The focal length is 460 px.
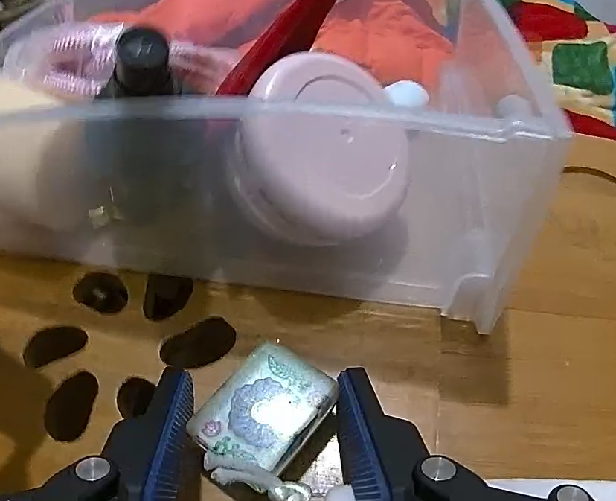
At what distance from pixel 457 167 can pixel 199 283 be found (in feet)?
0.331

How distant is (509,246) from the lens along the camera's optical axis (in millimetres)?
117

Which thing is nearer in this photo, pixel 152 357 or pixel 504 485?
pixel 504 485

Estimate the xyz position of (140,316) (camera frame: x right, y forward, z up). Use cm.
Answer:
(-5.9, 15.4, -2.3)

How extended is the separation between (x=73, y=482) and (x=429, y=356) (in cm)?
10.8

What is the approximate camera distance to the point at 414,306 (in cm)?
15.1

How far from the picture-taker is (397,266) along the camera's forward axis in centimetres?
13.5

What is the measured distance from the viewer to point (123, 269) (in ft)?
0.552

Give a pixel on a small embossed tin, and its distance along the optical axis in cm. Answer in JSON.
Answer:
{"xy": [265, 419], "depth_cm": 10.7}

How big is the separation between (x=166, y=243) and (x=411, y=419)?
0.316ft

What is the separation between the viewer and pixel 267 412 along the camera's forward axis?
0.355 ft

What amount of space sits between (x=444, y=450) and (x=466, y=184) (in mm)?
74

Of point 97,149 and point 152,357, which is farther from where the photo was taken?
point 152,357

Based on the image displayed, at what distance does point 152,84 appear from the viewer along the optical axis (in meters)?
0.108

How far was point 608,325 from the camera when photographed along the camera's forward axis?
0.469 ft

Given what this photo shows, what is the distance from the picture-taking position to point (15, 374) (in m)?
0.138

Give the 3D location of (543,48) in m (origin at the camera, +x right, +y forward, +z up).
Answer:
(0.371, 0.596, 0.311)

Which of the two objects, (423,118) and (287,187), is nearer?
(423,118)
